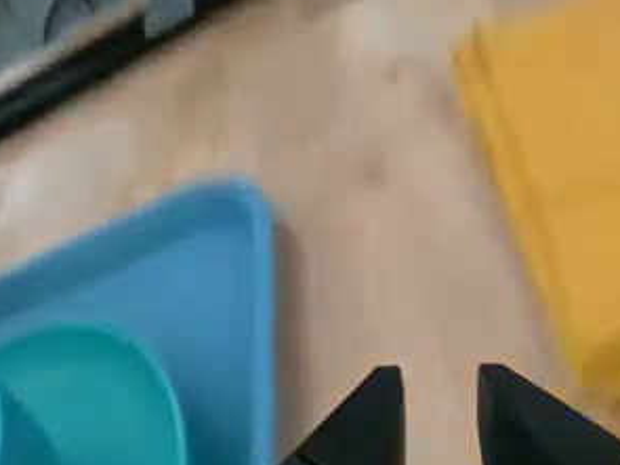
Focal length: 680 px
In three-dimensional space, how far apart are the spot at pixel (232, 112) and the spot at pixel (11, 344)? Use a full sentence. The distance from the spot at pixel (232, 112) to the spot at pixel (11, 344) is 24.1 cm.
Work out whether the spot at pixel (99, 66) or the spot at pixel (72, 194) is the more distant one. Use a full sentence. In this photo, of the spot at pixel (99, 66) and the spot at pixel (72, 194), the more distant one is the spot at pixel (99, 66).
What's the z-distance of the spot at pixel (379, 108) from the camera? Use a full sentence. From the lens, the spot at pixel (379, 108) is about 43.7 cm away.
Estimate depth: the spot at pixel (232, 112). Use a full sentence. The estimated depth of the spot at pixel (232, 112) from the camera is 53.8 cm.
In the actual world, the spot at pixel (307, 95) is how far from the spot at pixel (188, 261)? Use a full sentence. The Euclidean distance from the spot at pixel (307, 95) to the spot at pixel (188, 261) measures 15.7 cm.
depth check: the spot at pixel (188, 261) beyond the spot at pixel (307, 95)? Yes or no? no
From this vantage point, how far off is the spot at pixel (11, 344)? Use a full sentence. The spot at pixel (11, 344) appears at a camera distance of 38.2 cm.
